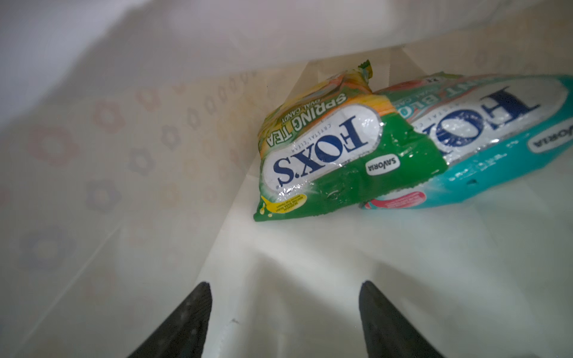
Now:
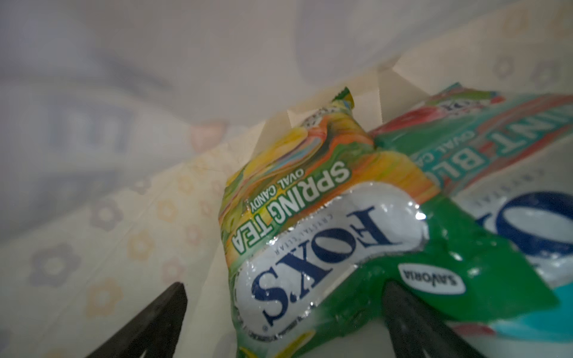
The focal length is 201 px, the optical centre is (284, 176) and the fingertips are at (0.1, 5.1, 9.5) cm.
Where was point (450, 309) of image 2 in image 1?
[392, 180]
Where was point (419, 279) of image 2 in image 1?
[376, 168]
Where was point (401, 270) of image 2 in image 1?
[367, 166]
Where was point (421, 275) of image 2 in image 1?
[377, 164]
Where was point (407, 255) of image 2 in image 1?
[370, 153]
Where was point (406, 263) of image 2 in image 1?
[370, 160]
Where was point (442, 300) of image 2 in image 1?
[387, 176]
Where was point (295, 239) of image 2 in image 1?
[305, 143]
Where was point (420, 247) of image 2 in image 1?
[377, 143]
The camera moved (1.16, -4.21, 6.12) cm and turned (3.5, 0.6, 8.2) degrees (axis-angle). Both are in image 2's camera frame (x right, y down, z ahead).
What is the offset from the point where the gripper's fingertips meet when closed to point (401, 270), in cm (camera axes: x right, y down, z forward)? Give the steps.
Match in image 1: (367, 166)
Lens distortion: small
With the camera's turn undone = (367, 166) rotated by (-3.5, -0.6, -8.2) degrees = (363, 167)
Parallax in y = 167 - 270 = -103 px
Pixels from centre = 167 - 176 = -9 px
Depth = (focal length * move down - pixels from centre * move ahead) / parallax = (201 * (-4.21) - (-9) * 6.12) / (-103) = (-846.21 - (-55.08)) / (-103) = -791.13 / (-103) = 7.7 cm
Right of the camera: about 4.5 cm
Down from the camera: about 3.3 cm
From the fingertips = (right, down, depth) - fingertips = (4.5, 3.3, 7.7) - (0.1, 5.1, 9.5) = (4.4, -1.8, -1.8) cm
If I closed now, would that point be between the fingertips? no
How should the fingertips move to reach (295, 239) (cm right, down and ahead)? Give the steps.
Match in image 1: (305, 143)
Lens distortion: small, but non-square pixels can throw off triangulation
Depth: about 10.5 cm
Right of the camera: about 0.5 cm
Down from the camera: about 3.1 cm
From the fingertips = (right, down, depth) - fingertips = (0.5, 3.1, 10.5) - (0.1, 5.1, 9.5) = (0.4, -2.0, 1.0) cm
If I closed now, would that point be between the fingertips? no
